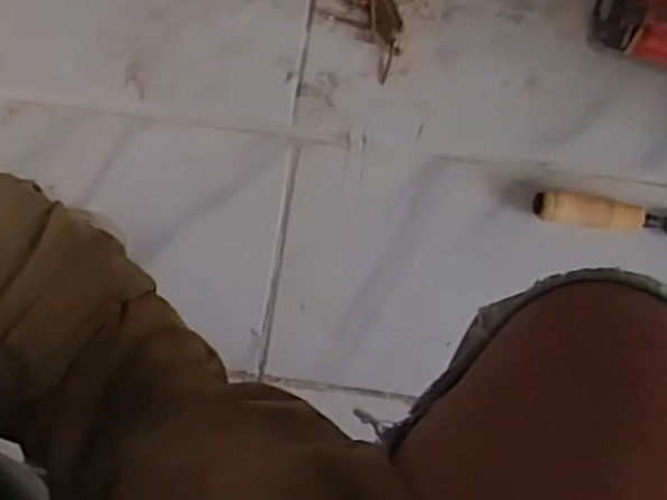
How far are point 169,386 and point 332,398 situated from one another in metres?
0.272

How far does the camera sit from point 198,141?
24.97 inches

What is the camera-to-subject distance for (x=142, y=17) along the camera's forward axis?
0.641 metres

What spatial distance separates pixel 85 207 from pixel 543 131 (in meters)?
0.372

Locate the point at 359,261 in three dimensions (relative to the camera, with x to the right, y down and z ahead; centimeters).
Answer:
(2.1, 0.9, 62.3)

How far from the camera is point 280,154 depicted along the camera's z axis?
0.643 m

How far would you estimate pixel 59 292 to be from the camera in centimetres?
33.8

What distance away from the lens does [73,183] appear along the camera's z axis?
25.33 inches

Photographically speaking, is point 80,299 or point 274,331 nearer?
point 80,299

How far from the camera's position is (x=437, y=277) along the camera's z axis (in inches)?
24.19

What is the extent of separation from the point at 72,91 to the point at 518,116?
360mm

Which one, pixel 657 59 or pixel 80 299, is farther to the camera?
pixel 657 59

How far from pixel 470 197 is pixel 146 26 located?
0.967ft

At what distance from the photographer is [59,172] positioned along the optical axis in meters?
0.646

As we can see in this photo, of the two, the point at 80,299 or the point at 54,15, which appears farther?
the point at 54,15

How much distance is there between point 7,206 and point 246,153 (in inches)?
12.01

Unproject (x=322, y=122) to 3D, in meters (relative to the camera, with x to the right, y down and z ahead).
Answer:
(-0.009, -0.101, 0.627)

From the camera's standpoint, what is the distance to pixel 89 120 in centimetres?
64.3

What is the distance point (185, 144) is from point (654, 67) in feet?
1.227

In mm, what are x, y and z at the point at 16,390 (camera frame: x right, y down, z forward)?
(-136, 60, 341)

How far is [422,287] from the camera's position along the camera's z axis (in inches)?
24.13
